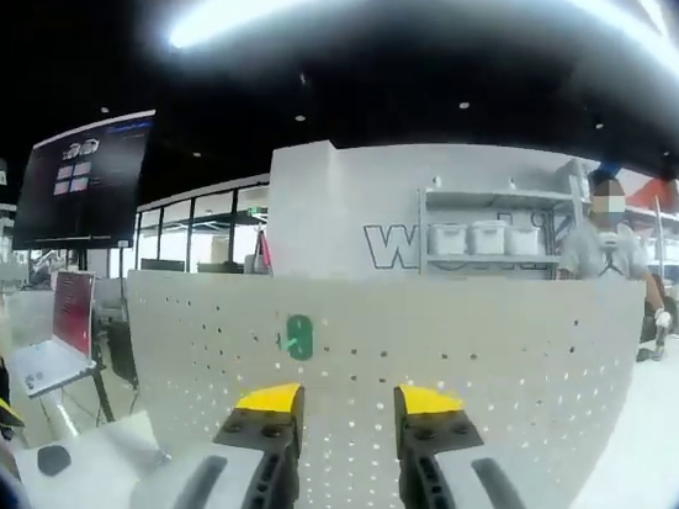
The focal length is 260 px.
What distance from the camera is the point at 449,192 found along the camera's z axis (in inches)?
79.11

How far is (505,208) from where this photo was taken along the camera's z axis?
225.0cm

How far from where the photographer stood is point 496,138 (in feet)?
7.620

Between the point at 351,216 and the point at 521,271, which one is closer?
the point at 521,271

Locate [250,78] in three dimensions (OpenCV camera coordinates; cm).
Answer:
(-79.5, -157.8, 183.7)

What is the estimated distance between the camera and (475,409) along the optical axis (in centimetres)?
17.8

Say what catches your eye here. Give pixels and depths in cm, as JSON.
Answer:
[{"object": "hook", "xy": [298, 335], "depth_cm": 22.9}, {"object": "pegboard", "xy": [428, 380], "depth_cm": 19.3}]

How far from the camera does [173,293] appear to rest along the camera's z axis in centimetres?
28.6

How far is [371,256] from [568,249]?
7.224 ft

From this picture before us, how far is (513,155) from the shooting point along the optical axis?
90.85 inches

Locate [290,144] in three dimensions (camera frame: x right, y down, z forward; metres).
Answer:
(-0.610, -1.357, 2.983)

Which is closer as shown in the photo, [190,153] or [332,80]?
[332,80]

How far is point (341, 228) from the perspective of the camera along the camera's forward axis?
2854 mm

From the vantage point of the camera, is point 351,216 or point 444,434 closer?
point 444,434

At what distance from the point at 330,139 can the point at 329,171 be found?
43.0 centimetres

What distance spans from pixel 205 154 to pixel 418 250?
9.578ft

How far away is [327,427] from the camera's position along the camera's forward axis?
21.6cm

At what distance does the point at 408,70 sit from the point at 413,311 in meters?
2.261
